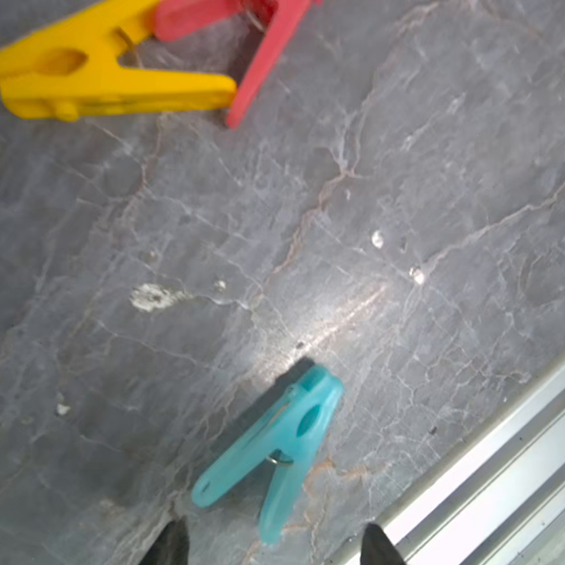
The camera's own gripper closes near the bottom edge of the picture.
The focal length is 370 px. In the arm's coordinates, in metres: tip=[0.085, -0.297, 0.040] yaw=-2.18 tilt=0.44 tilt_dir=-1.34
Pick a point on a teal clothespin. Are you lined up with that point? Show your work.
Teal clothespin: pixel (270, 453)
Where the gripper would land: (243, 476)
Gap right in the image: about 0.006 m
Gap up in the image: about 0.012 m
Image right, in the arm's axes = (cos(yaw), sin(yaw)) = (cos(-2.18), sin(-2.18)) = (-0.572, -0.820)
Image up, in the arm's axes = (-sin(yaw), cos(yaw)) = (0.820, -0.572)
Move = gap right * image right + gap up * image up = 0.006 * (-0.572, -0.820) + 0.012 * (0.820, -0.572) = (0.006, -0.012) m
New position = tip + move = (0.085, -0.297) + (0.006, -0.012) = (0.091, -0.309) m
Length of the move = sqrt(0.006^2 + (-0.012)^2) = 0.013 m
Lined up (within 0.02 m)? 0.013 < 0.02, so yes
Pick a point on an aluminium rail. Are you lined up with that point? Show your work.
Aluminium rail: pixel (536, 459)
Where the gripper would land: (243, 476)
Gap right in the image: about 0.127 m
Gap up in the image: about -0.011 m (measured in the arm's xy plane; from this camera angle, the point appears above the landing spot)
Image right, in the arm's axes = (cos(yaw), sin(yaw)) = (cos(-2.18), sin(-2.18)) = (-0.572, -0.820)
Image up, in the arm's axes = (-sin(yaw), cos(yaw)) = (0.820, -0.572)
Move = gap right * image right + gap up * image up = 0.127 * (-0.572, -0.820) + (-0.011) * (0.820, -0.572) = (-0.082, -0.098) m
New position = tip + move = (0.085, -0.297) + (-0.082, -0.098) = (0.003, -0.395) m
Length of the move = sqrt((-0.082)^2 + (-0.098)^2) = 0.128 m
Lined up (within 0.02 m)? 0.128 >= 0.02, so no
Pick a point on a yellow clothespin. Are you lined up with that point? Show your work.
Yellow clothespin: pixel (98, 76)
Where the gripper would land: (243, 476)
Gap right in the image: about -0.036 m
Gap up in the image: about 0.105 m
Image right, in the arm's axes = (cos(yaw), sin(yaw)) = (cos(-2.18), sin(-2.18)) = (-0.572, -0.820)
Image up, in the arm's axes = (-sin(yaw), cos(yaw)) = (0.820, -0.572)
Move = gap right * image right + gap up * image up = -0.036 * (-0.572, -0.820) + 0.105 * (0.820, -0.572) = (0.107, -0.031) m
New position = tip + move = (0.085, -0.297) + (0.107, -0.031) = (0.192, -0.328) m
Length of the move = sqrt(0.107^2 + (-0.031)^2) = 0.111 m
Lined up (within 0.02 m)? 0.111 >= 0.02, so no
